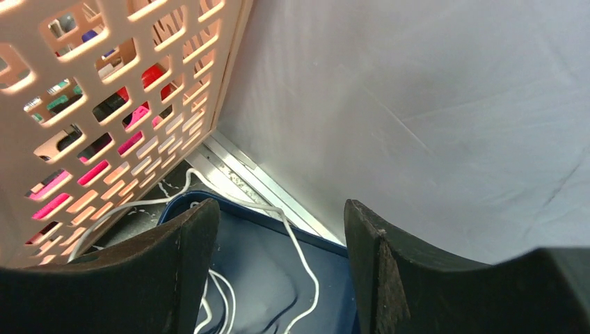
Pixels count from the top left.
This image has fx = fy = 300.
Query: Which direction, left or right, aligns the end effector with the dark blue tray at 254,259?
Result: Confirmed: left.
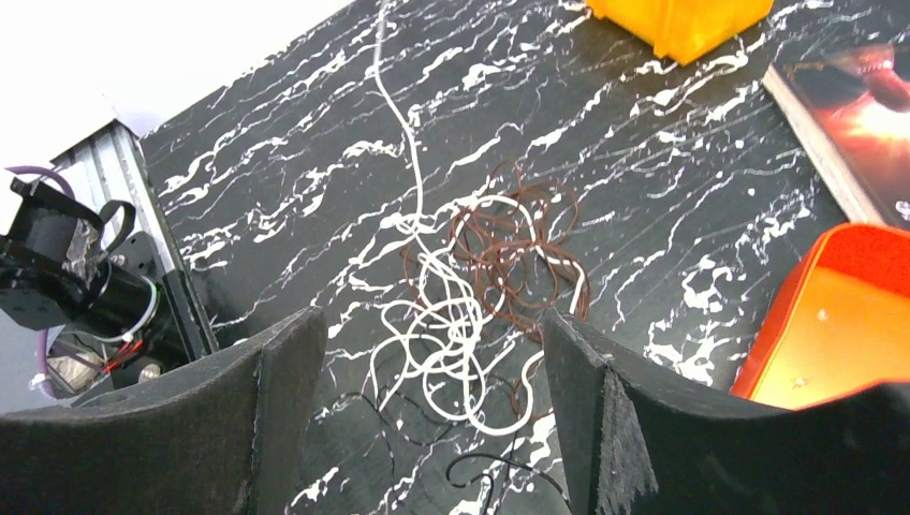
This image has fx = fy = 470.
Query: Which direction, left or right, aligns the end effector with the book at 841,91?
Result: Confirmed: right.
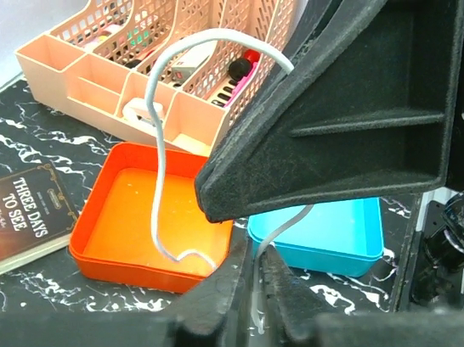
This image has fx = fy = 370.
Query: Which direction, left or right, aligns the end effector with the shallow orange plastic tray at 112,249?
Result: Confirmed: left.
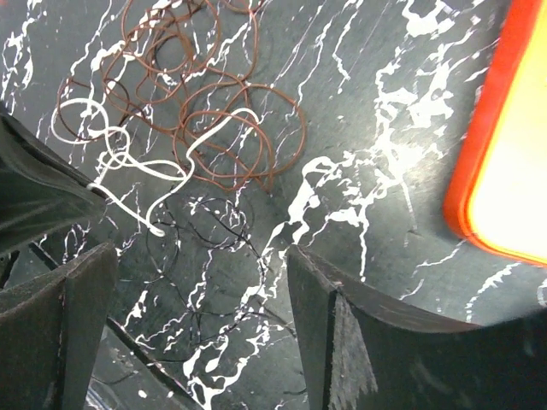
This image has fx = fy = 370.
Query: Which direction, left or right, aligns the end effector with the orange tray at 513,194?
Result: Confirmed: right.
